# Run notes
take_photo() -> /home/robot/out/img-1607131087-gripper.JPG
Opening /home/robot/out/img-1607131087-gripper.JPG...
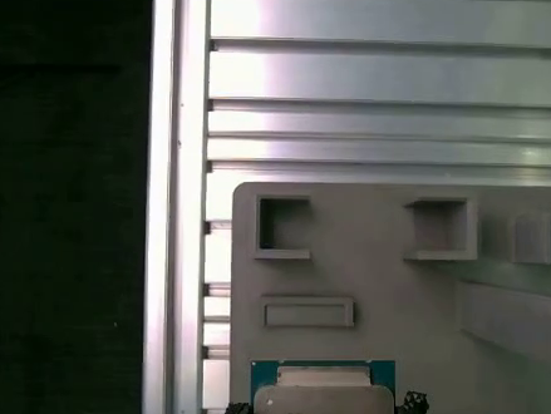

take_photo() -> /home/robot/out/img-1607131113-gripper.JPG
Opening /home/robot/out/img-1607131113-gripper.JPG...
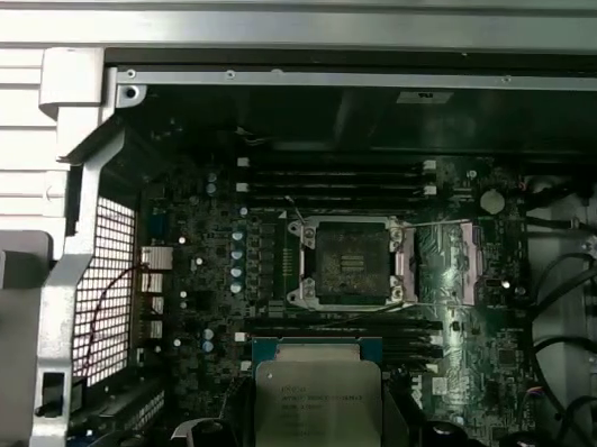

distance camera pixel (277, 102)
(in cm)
roughly 25.9 cm
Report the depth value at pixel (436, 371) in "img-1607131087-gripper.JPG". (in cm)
roughly 30.6 cm
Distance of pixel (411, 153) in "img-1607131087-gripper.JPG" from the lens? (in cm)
roughly 32.5 cm
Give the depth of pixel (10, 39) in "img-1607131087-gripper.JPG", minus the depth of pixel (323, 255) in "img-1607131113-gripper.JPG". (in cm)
84.5 cm
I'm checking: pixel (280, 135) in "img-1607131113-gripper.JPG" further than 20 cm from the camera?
yep
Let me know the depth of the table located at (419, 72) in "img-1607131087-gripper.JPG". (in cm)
roughly 32.8 cm
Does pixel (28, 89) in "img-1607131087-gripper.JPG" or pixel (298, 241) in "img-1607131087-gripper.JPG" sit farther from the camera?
pixel (28, 89) in "img-1607131087-gripper.JPG"
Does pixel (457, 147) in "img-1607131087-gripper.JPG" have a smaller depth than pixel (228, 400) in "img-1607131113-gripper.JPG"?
nope
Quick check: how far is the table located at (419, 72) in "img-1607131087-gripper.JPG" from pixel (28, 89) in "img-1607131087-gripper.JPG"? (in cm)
roughly 111.7 cm
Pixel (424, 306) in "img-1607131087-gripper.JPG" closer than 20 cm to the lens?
nope
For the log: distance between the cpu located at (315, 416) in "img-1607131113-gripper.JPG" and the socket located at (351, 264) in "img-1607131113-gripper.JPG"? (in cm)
roughly 21.2 cm
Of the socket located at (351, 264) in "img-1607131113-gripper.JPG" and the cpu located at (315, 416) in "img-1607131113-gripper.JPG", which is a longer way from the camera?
the socket
